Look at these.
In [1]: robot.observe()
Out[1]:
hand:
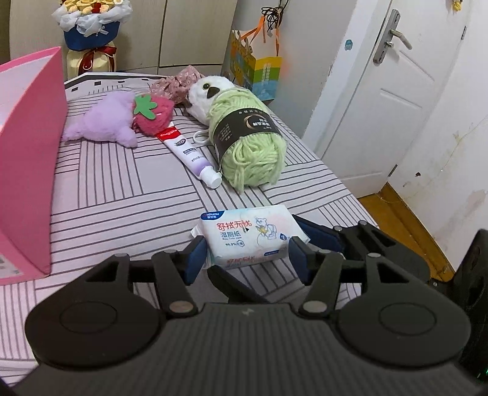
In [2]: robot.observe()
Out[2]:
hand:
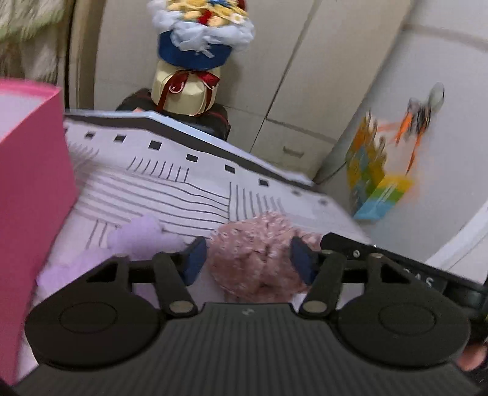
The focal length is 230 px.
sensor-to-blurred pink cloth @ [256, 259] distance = 169 mm
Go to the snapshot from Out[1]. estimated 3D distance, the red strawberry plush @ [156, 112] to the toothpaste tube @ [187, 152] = 76 mm
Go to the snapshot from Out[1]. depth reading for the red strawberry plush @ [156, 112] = 268 mm
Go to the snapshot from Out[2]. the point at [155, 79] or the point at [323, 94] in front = the point at [155, 79]
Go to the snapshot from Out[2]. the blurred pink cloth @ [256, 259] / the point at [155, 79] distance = 588 mm
